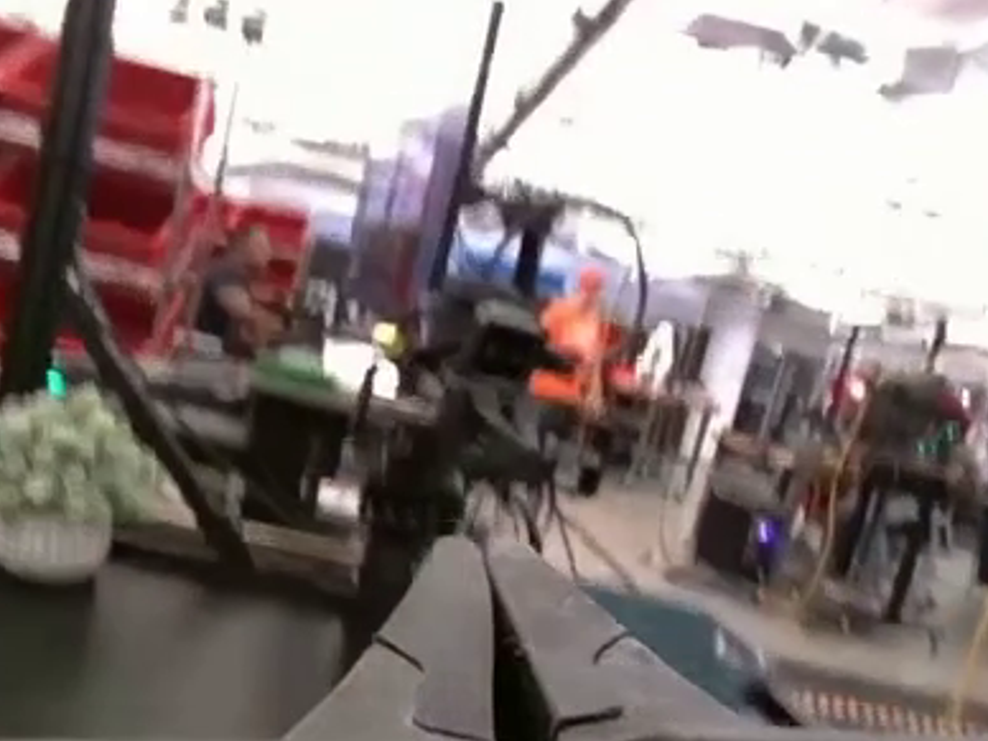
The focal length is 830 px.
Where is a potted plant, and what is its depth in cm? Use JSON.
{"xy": [57, 469], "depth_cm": 63.5}
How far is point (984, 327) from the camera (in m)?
4.845
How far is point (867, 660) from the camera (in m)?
4.354
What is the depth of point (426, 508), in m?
0.741
